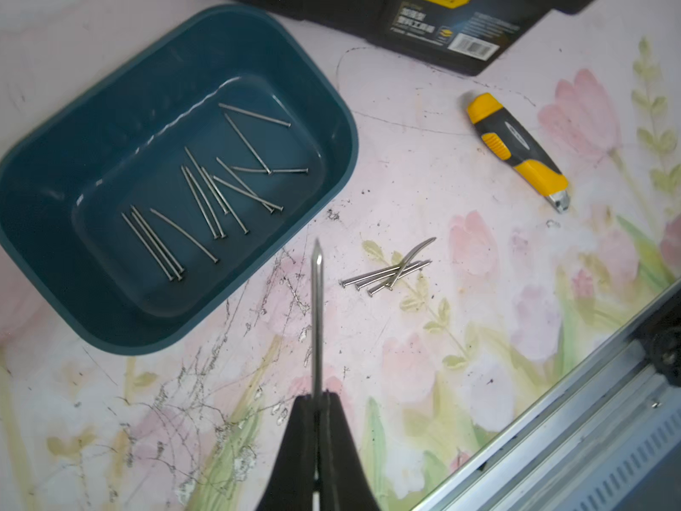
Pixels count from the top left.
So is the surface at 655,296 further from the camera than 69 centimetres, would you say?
nope
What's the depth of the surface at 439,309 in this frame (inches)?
around 12.1 inches
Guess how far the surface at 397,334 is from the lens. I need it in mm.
around 295 millimetres
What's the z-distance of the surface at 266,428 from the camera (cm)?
around 26.0 centimetres
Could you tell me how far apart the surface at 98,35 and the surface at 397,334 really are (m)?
around 0.389 metres
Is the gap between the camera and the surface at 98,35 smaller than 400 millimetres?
yep
